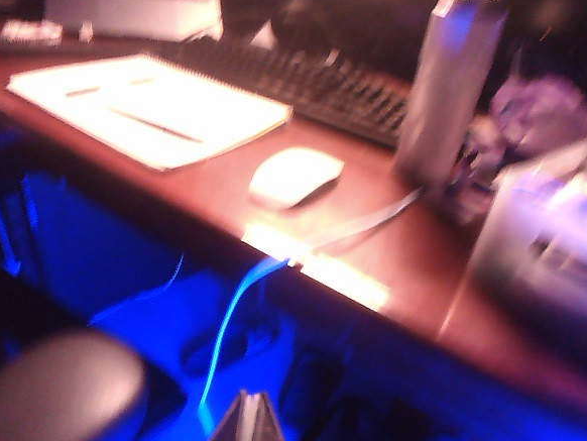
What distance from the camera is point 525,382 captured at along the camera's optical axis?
0.949 feet

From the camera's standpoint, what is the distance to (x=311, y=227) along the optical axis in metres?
0.404

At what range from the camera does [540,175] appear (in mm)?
374

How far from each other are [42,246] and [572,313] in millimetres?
1087

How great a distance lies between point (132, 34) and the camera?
0.822m

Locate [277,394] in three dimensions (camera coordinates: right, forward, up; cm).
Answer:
(-3.9, 114.9, -43.3)

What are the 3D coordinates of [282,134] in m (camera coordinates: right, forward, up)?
(-0.013, 0.569, 0.107)

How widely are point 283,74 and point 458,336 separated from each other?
1.601 ft

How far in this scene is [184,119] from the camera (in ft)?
1.779

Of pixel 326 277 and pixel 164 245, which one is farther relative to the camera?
pixel 164 245

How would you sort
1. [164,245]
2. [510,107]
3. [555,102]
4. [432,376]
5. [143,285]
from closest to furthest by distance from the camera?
[432,376], [164,245], [555,102], [510,107], [143,285]

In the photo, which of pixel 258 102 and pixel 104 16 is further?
pixel 104 16

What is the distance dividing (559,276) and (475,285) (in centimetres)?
6.5

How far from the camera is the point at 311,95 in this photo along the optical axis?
25.23 inches

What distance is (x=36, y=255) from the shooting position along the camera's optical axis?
1079 mm

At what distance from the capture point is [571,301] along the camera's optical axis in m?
0.310

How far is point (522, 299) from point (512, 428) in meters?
0.090

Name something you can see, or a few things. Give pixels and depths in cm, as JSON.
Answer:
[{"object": "worktop", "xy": [299, 195], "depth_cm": 42.7}]
